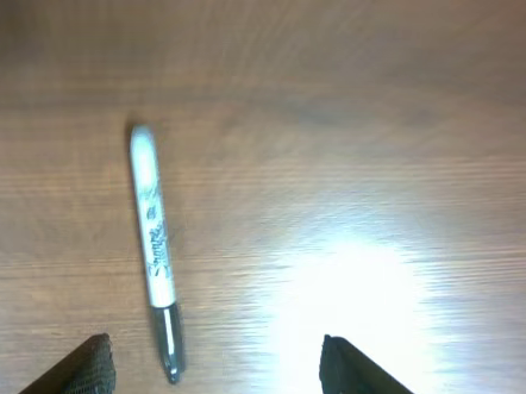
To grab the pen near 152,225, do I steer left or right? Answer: left
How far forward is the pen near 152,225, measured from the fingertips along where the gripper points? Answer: 96mm
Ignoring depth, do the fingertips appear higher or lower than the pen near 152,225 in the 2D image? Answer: lower
